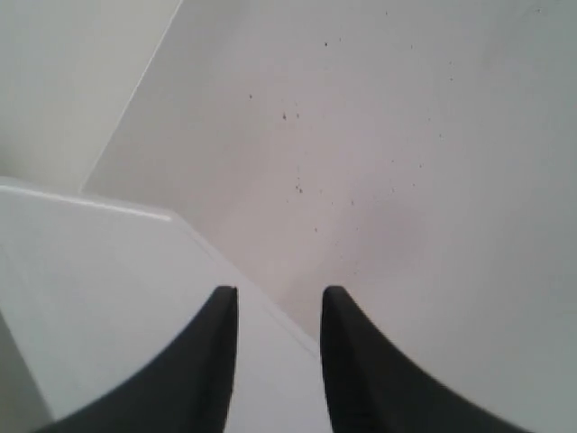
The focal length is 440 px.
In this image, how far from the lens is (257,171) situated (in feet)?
2.433

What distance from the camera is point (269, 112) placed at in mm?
752

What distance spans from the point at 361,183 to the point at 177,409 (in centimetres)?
58.3

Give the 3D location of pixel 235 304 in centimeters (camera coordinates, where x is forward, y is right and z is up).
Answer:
(10.7, -1.2, -2.6)

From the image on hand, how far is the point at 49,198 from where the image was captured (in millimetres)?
381

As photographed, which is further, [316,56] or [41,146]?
[41,146]

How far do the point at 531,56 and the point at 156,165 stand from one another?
66.2 centimetres

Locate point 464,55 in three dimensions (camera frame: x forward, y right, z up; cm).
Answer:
(58.6, 23.2, 18.5)

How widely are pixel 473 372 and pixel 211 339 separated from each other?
51.0cm

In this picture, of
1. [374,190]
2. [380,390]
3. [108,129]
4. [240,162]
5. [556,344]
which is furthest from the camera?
[108,129]

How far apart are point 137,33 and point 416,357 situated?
2.576 feet

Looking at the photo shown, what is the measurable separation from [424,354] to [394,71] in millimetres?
383

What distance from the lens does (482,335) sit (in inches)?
20.13

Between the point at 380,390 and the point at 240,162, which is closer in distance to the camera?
the point at 380,390

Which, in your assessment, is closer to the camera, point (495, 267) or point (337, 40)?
point (495, 267)

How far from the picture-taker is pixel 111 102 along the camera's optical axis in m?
0.944

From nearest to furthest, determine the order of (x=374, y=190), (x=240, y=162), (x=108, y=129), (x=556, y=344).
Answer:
(x=556, y=344), (x=374, y=190), (x=240, y=162), (x=108, y=129)

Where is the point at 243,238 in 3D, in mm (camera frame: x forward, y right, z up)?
(730, -72, -68)

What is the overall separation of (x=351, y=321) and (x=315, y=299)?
21.86 inches

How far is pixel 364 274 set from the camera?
60.3cm

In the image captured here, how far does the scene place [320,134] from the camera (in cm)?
68.6

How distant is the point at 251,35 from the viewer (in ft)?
2.664

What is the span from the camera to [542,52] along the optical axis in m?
0.534
